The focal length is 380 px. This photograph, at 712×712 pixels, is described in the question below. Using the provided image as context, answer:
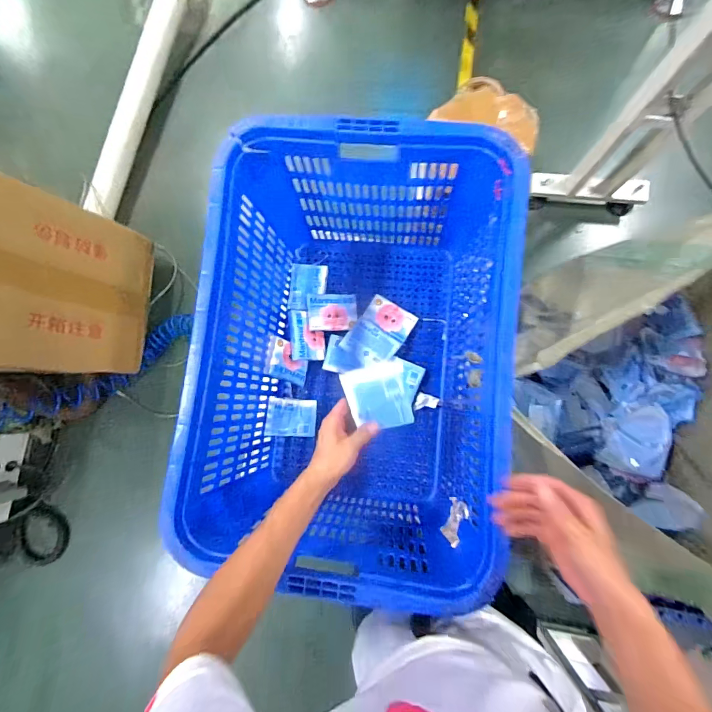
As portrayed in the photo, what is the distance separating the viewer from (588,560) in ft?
1.223

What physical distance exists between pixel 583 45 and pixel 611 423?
7.196 feet

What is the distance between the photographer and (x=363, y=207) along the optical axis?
83.6 cm

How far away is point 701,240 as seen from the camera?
58.5cm

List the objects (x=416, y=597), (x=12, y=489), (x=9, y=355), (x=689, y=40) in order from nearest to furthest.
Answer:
(x=416, y=597) < (x=689, y=40) < (x=9, y=355) < (x=12, y=489)

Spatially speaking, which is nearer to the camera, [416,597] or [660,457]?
[416,597]

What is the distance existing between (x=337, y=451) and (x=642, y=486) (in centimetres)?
65.8

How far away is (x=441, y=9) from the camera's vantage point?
204.5cm

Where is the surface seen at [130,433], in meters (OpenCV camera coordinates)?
(-1.057, 0.361, 1.762)

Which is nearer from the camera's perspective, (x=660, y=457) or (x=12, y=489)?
(x=660, y=457)

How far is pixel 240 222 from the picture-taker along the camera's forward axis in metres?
0.705

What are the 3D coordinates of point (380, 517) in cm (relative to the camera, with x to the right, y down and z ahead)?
(5.3, 34.1, 79.3)

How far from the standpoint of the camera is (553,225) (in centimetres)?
169.6

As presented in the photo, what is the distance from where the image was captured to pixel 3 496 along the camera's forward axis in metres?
1.604

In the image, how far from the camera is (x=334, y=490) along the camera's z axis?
0.897m

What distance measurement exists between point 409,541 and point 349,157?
0.702 m

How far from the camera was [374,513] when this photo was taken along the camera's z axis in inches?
32.08

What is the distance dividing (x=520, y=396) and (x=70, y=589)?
2.288 m

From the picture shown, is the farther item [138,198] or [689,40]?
[138,198]

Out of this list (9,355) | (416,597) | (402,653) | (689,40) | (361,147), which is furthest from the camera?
(9,355)

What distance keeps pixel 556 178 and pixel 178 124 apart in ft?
5.836

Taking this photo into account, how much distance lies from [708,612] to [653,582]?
11.3cm

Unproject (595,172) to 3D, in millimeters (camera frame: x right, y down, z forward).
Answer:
(961, -734, 1508)
